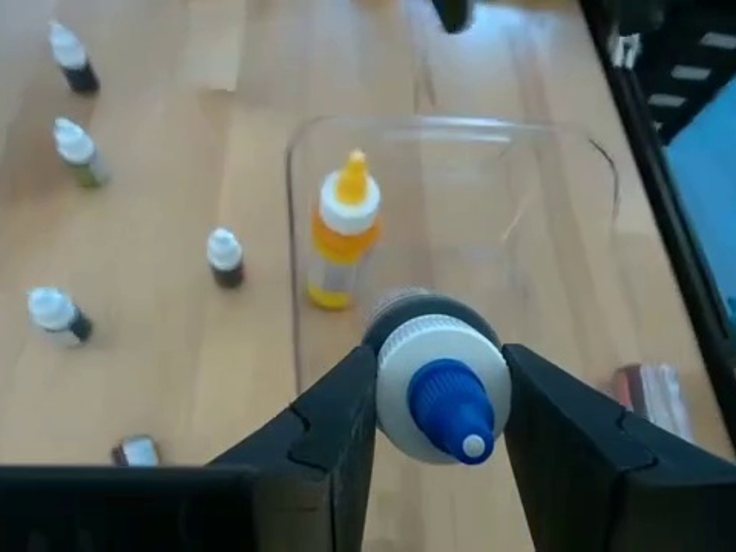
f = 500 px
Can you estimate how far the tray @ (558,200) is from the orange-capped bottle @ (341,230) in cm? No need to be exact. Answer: 22
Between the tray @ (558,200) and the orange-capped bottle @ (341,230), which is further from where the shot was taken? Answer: tray
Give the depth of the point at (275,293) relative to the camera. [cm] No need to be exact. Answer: 31
